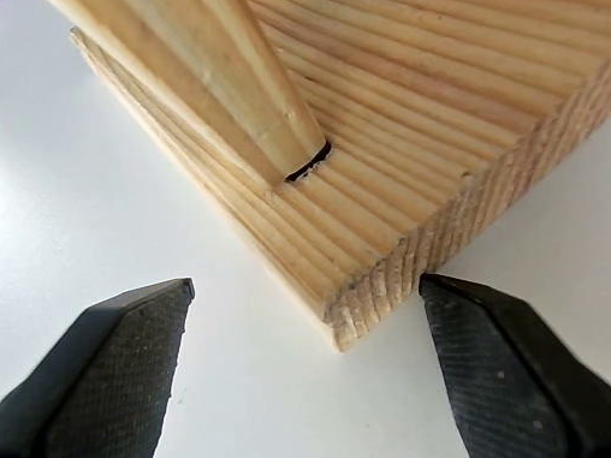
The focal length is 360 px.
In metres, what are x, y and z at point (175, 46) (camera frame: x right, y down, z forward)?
(-0.025, -0.035, 0.073)

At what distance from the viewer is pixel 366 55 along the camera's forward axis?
0.351ft

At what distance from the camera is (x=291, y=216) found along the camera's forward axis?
0.294 feet

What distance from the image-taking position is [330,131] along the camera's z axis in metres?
0.10

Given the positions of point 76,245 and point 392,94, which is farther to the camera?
point 76,245

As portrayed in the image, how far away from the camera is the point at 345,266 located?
0.08 metres

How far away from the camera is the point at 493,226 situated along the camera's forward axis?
10.8cm

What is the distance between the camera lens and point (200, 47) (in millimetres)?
75

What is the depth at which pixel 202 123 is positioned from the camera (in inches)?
3.51

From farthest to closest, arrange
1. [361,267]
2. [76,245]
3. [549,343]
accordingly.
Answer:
[76,245], [361,267], [549,343]

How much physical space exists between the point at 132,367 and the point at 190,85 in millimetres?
59

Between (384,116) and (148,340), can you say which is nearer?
(148,340)

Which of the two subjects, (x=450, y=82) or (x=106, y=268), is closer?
(x=450, y=82)

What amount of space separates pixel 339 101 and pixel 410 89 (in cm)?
1.8

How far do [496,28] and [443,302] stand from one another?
0.244ft

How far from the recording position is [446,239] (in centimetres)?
9.7

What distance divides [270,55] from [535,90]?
2.47 inches

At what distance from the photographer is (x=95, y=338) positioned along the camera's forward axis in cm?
6.0

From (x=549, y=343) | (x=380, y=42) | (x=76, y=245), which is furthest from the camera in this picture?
(x=76, y=245)

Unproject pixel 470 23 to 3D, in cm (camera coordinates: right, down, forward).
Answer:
(4.4, -5.5, 10.5)

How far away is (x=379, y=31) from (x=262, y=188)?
56 millimetres

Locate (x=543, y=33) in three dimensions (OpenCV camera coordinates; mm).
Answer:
(60, -49, 99)

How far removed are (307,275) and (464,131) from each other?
0.05 metres
